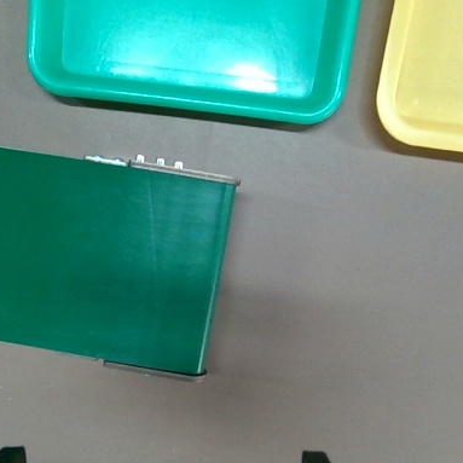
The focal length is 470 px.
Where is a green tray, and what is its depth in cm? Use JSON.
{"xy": [270, 61], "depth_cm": 38.1}
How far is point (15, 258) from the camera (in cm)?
35.2
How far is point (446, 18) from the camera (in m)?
0.367
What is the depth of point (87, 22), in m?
0.382
